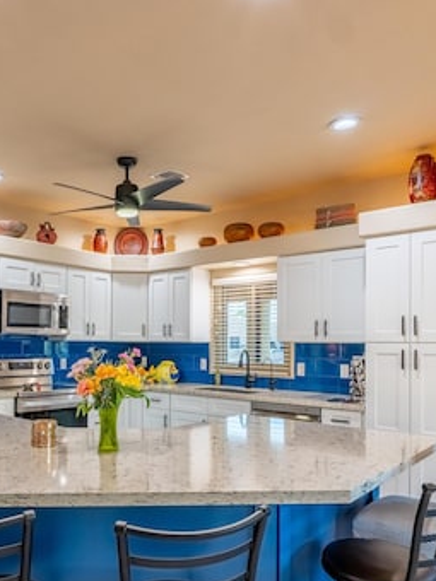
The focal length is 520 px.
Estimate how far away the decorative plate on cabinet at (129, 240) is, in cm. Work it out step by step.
Edge pixels: (114, 242), (148, 242)
Actual span ≈ 37.8 cm
Span in the image = 148 - 114 = 34 px
Distance = focal length * actual span / span in the image = 520 * 37.8 / 34 = 578.1 cm
